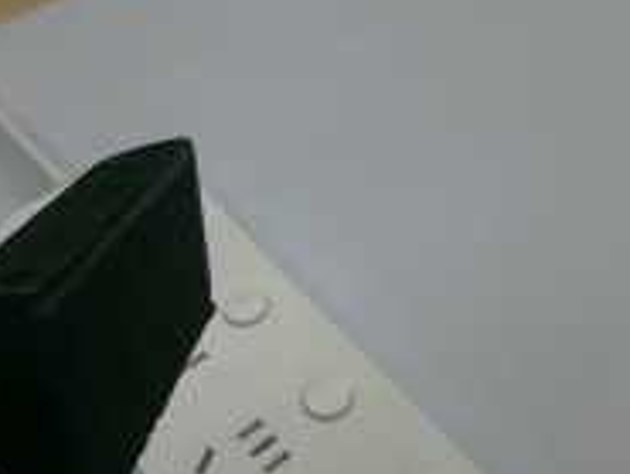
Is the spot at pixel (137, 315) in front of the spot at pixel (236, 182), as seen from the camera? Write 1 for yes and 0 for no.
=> 1
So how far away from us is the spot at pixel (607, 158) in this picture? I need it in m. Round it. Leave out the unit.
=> 0.30
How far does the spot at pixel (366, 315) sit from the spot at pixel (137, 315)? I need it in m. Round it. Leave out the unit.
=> 0.19
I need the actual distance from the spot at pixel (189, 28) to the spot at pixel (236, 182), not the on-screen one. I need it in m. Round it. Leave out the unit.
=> 0.12
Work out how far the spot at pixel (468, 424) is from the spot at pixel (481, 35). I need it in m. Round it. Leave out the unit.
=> 0.21
